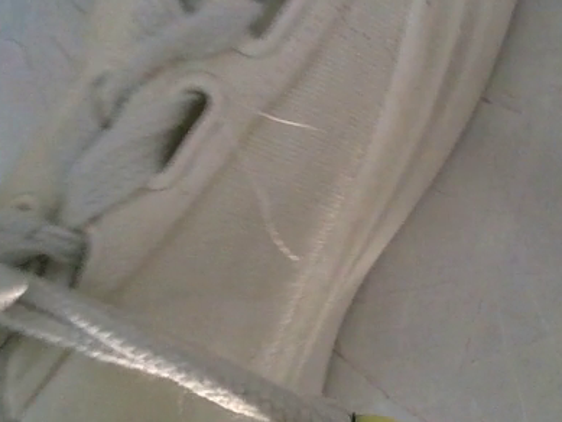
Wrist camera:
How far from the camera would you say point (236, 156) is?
About 11.2 centimeters from the camera.
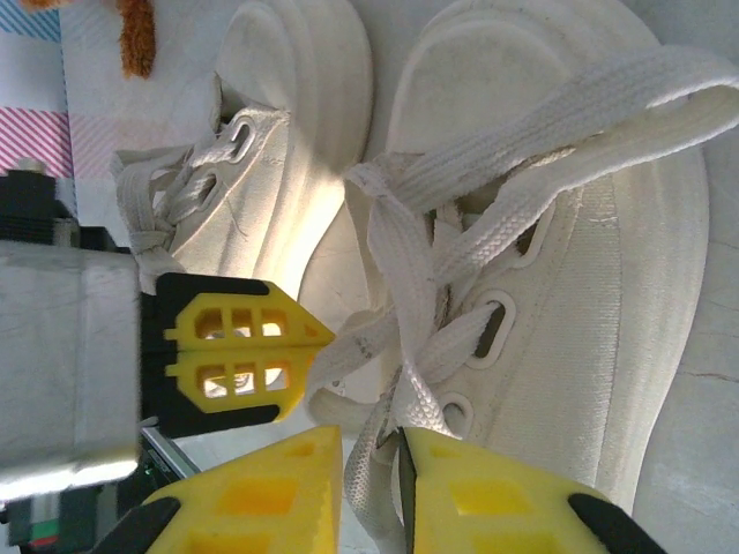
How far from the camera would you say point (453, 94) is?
About 13.6 centimeters from the camera.
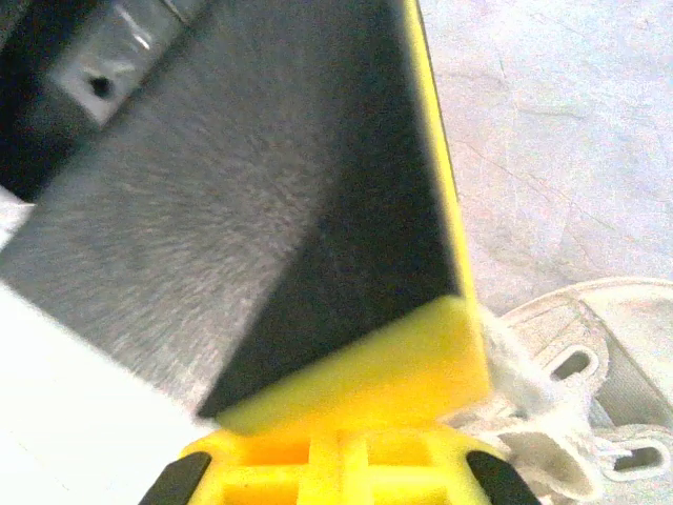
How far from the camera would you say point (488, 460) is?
About 6.1 centimeters from the camera.
